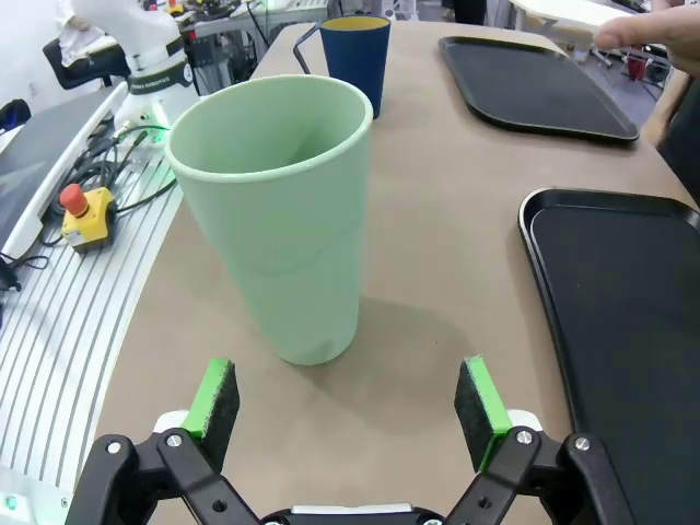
(1) How far off is the surface at column 667, row 322 from whoever took this picture?
Solution: 254 millimeters
(2) From where this photo was taken, how far away is the surface at column 49, row 406?
Solution: 366 millimeters
(3) Check if the surface at column 459, row 166 is closer to camera than the surface at column 579, row 462.
Solution: no
(4) Is the surface at column 308, row 298 less than 300 millimeters away from where the picture was taken?
Solution: yes
(5) Estimate the distance from the camera to the surface at column 426, row 394.
Solution: 242 millimeters
(6) i need the depth for the surface at column 200, row 426
Solution: 95 millimeters
